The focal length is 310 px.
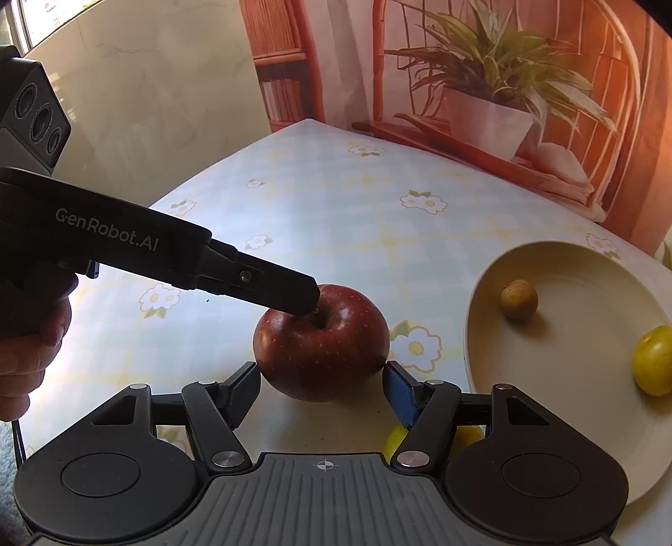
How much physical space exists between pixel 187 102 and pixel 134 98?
176mm

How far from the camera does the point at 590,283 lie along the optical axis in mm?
184

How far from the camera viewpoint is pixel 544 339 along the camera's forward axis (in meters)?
0.169

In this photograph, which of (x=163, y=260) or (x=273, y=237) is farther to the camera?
(x=273, y=237)

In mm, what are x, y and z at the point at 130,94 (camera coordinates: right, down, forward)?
(-567, -594, 676)

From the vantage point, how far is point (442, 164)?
340mm

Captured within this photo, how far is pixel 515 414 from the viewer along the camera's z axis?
2.89 inches

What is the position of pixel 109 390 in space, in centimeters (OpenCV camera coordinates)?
(-16.1, 7.5, 19.4)

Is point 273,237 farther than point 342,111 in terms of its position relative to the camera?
No

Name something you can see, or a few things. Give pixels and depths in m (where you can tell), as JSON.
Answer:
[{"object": "yellow fruit", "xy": [466, 437]}, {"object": "small brown fruit", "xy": [519, 299], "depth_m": 0.170}, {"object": "cream plate", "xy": [588, 349], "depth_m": 0.155}, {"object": "red apple", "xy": [321, 342], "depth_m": 0.119}, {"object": "yellow-green fruit", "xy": [653, 360]}]

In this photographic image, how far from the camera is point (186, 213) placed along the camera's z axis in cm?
33.6

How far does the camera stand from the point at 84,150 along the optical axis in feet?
2.436

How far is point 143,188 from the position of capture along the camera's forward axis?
928mm

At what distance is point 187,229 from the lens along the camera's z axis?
0.083 metres

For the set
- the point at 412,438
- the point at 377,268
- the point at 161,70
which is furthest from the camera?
the point at 161,70

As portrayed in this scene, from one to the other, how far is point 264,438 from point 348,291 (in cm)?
9.7

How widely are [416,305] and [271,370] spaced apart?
0.122 metres

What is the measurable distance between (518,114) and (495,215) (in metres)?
0.205
